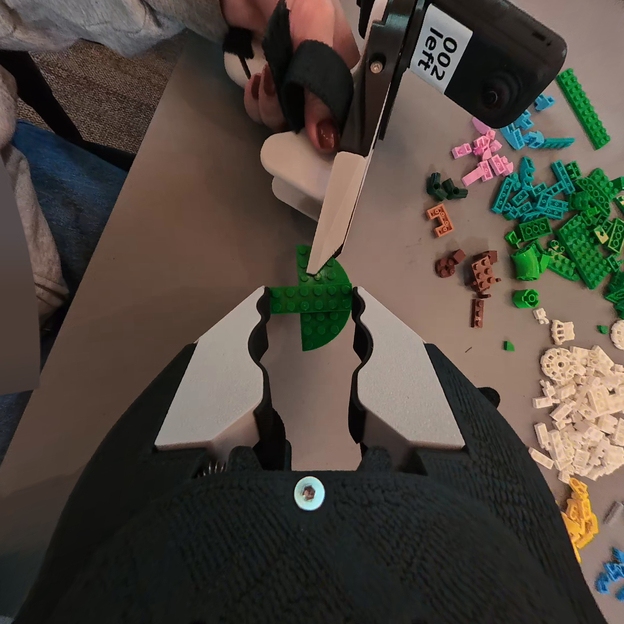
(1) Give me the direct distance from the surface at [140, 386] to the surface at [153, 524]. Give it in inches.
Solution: 6.1 inches
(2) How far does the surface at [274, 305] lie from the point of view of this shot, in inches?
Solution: 5.9 inches
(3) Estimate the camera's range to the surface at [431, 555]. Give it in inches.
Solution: 1.7 inches
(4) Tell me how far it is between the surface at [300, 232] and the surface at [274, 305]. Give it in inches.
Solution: 3.0 inches
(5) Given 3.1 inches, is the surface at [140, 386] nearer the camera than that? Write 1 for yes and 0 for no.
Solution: 0
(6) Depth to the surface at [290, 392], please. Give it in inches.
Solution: 7.6 inches
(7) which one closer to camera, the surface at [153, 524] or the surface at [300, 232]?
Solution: the surface at [153, 524]
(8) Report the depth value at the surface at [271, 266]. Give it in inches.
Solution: 7.6 inches
